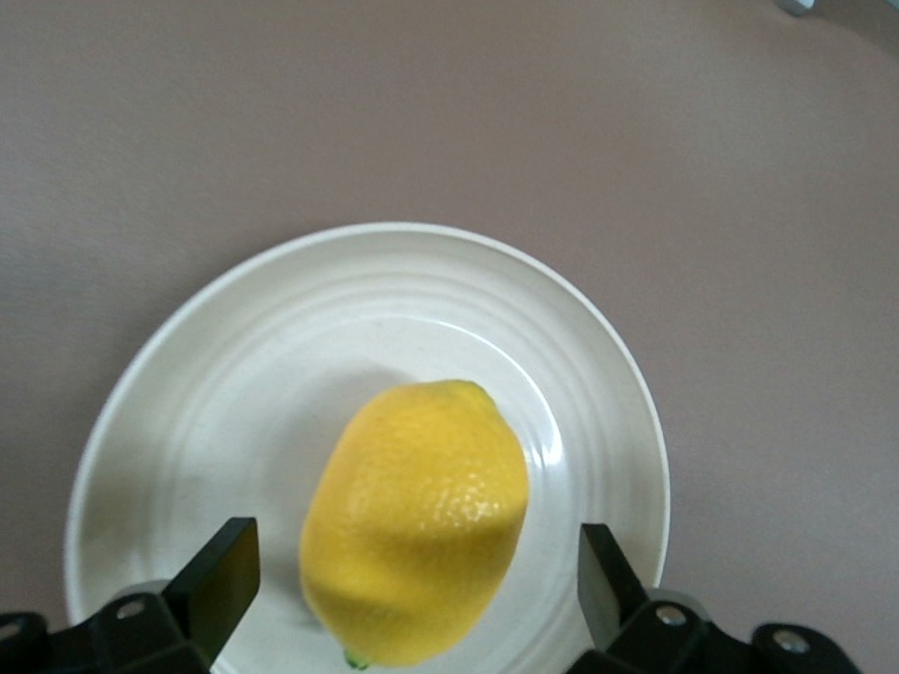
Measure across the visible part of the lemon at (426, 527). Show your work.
True span ~ 5.7 cm
Edge pixels: (317, 491), (511, 556)
Span in the image = sqrt((511 - 317)**2 + (556 - 491)**2) = 205 px
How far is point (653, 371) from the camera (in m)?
0.238
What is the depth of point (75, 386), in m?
0.172
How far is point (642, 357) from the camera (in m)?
0.237
